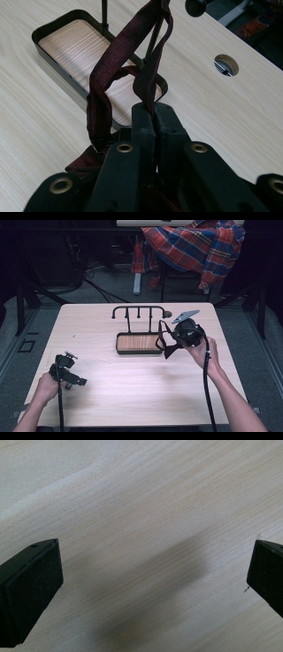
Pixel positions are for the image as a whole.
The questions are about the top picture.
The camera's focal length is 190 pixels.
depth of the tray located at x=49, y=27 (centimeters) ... 29
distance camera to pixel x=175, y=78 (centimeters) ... 33
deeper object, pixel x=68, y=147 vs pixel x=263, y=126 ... pixel x=263, y=126
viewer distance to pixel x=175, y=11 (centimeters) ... 39
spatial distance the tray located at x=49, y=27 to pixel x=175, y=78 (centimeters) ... 22
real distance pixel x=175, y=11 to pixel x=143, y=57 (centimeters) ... 14
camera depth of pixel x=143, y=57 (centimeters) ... 33
